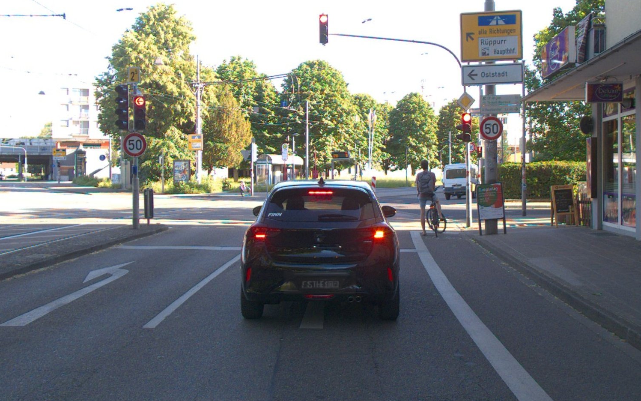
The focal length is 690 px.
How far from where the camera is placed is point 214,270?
11.1 meters

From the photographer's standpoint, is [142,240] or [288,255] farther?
[142,240]

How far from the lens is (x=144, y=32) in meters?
59.6

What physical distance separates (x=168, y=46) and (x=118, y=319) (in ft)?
175

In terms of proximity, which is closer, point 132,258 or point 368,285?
point 368,285

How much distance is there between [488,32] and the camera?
17.3m

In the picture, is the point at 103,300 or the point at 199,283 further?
the point at 199,283

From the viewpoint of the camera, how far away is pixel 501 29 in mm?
17183

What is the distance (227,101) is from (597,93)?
53.3 metres

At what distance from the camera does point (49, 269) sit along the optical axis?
11155 millimetres

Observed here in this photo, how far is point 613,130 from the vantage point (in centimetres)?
1660

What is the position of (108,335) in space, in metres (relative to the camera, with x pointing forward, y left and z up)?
(6.62, 1.99, -1.21)

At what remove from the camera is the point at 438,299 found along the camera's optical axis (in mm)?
8645

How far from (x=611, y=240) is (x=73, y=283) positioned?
1007 centimetres

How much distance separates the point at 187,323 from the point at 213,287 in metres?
2.25

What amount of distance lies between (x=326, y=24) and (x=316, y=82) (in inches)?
2143

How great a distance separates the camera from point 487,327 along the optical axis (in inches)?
279

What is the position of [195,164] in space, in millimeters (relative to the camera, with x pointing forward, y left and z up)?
(64474, 11590, 3195)

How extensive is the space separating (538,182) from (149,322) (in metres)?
32.2

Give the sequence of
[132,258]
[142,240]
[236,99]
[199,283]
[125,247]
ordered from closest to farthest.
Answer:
[199,283], [132,258], [125,247], [142,240], [236,99]

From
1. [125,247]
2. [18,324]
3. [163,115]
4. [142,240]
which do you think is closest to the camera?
[18,324]

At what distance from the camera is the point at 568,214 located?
773 inches

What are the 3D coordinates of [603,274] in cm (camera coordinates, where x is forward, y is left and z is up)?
(944, -390, -98)
